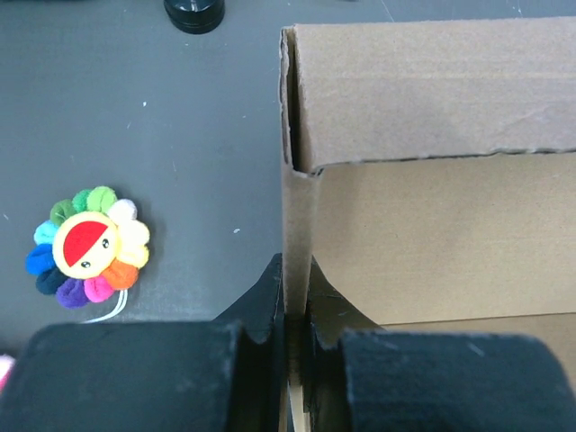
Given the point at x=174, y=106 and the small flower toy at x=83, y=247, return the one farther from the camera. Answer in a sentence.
As for the point at x=174, y=106 and the small flower toy at x=83, y=247, the farther away is the point at x=174, y=106.

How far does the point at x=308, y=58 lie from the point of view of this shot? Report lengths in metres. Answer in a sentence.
From the lens, the point at x=308, y=58 is about 0.081m away.

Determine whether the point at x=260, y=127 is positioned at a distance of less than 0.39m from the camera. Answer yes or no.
Yes.

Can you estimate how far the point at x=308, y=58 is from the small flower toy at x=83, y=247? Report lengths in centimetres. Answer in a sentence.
The straight-line distance between the small flower toy at x=83, y=247 and the point at x=308, y=58 is 18.1cm.

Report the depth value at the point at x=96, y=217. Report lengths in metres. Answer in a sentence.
The point at x=96, y=217 lies at roughly 0.205m from the camera.

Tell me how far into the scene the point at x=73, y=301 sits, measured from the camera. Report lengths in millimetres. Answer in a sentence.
The point at x=73, y=301 sits 197mm from the camera.

